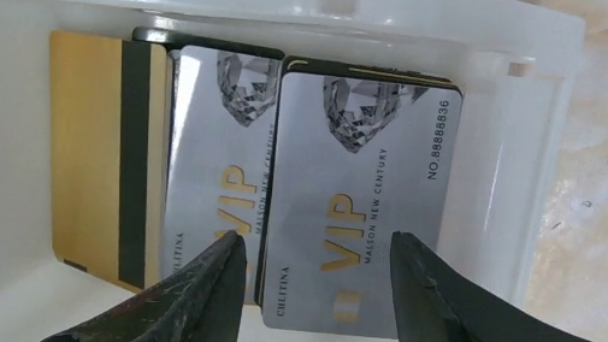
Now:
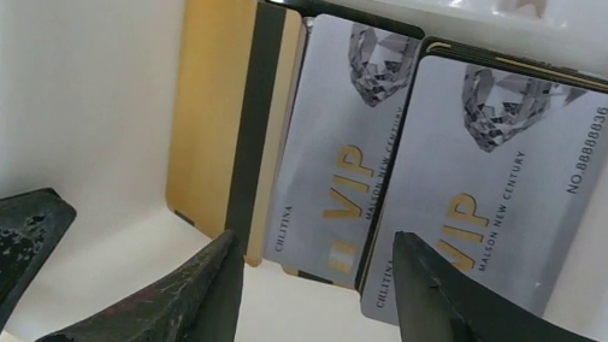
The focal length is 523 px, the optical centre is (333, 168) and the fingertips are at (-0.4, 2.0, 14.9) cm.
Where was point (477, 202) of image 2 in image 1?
[353, 200]
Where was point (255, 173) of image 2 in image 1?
[142, 207]
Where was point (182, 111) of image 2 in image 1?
[59, 158]
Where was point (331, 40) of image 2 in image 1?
[199, 69]
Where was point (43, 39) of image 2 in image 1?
out of view
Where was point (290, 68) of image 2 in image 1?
[162, 100]
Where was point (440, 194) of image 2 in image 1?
[318, 198]
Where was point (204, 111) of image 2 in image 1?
[82, 154]
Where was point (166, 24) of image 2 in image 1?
[29, 72]
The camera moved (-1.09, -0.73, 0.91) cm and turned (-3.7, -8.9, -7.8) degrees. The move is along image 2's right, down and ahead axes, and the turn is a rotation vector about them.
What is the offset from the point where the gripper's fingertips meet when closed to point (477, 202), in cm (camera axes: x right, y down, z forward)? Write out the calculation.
In image 1: (353, 200)
Lens distortion: small
Corrected for the turn = (353, 200) rotated by (3.7, 8.9, 7.8) degrees = (433, 175)
Shift in x = 433 - 477 = -44 px
Pixels from centre = 433 - 333 = 100 px
Depth = (focal length * move right - pixels from centre * move ahead) / shift = (523 * (-1.09) - 100 * 0.91) / (-44) = (-570.07 - 91) / (-44) = -661.07 / (-44) = 15.0 cm
Right of the camera = (x - centre x) * depth / focal length = (477 - 333) * 15.0 / 523 = 4.1 cm
Down from the camera = (y - centre y) * depth / focal length = (202 - 168) * 15.0 / 523 = 1.0 cm
From the fingertips = (right, down, depth) - fingertips = (4.1, 1.0, 15.0) - (-0.4, 2.0, 14.9) = (4.5, -1.0, 0.1) cm
Is that point where the fingertips would close? maybe
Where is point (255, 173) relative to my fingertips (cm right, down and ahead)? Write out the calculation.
In image 1: (142, 207)
Lens distortion: small, but the shift is too small to rely on once the turn is undone
Depth ≈ 17.6 cm
Right of the camera = (x - centre x) * depth / focal length = (255 - 333) * 17.6 / 523 = -2.6 cm
Down from the camera = (y - centre y) * depth / focal length = (173 - 168) * 17.6 / 523 = 0.2 cm
From the fingertips = (right, down, depth) - fingertips = (-2.6, 0.2, 17.6) - (-0.4, 2.0, 14.9) = (-2.2, -1.8, 2.7) cm
Is that point where the fingertips would close? no
